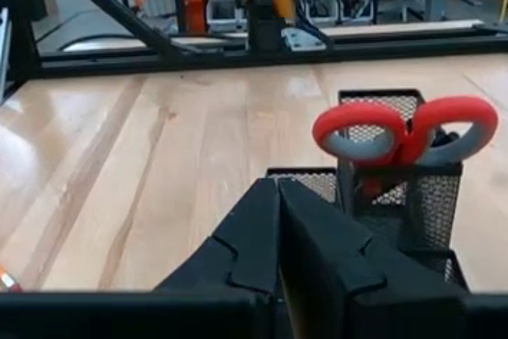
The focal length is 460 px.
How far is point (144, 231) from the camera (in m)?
0.354
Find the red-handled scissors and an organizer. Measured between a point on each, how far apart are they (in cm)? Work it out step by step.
Red-handled scissors: at (401, 145), depth ≈ 21.1 cm
Organizer: at (425, 210), depth ≈ 24.5 cm
Difference across the image ≈ 4.5 cm
Depth difference = 24.5 - 21.1 = 3.4 cm
Distance = sqrt(difference across the image^2 + depth difference^2) = sqrt(4.5^2 + 3.4^2) = 5.6 cm
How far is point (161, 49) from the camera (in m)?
0.684
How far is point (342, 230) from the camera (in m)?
0.075
